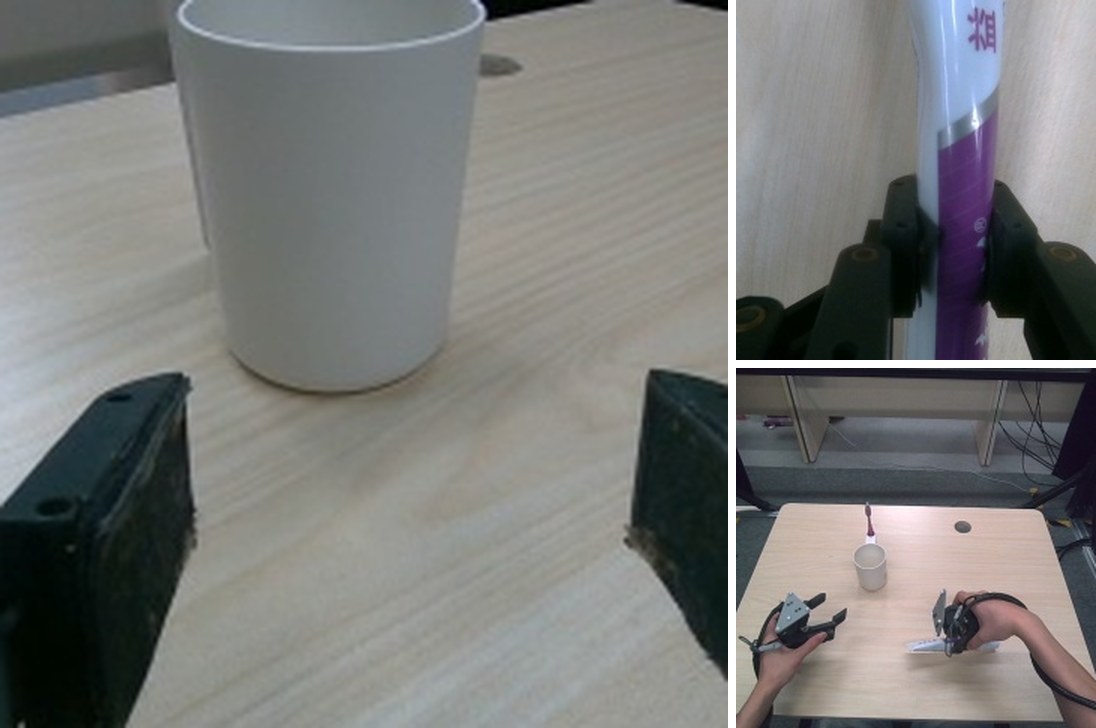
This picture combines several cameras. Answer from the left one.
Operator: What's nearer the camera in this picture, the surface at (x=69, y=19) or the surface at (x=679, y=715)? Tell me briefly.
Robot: Pretty sure it's the surface at (x=679, y=715).
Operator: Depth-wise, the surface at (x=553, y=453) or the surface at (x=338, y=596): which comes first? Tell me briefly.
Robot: The surface at (x=338, y=596), it seems.
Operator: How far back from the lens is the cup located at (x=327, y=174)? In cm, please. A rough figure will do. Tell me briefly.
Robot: The depth is 18 cm.
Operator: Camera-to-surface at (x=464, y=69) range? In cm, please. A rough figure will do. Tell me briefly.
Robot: 18 cm from the camera.
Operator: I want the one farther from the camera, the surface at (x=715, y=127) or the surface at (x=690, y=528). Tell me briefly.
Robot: Probably the surface at (x=715, y=127).
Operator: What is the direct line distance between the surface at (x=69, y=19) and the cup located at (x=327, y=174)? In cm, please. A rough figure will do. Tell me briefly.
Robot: I get 152 cm.
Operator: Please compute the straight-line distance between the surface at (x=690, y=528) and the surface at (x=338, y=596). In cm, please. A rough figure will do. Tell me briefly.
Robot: I get 10 cm.
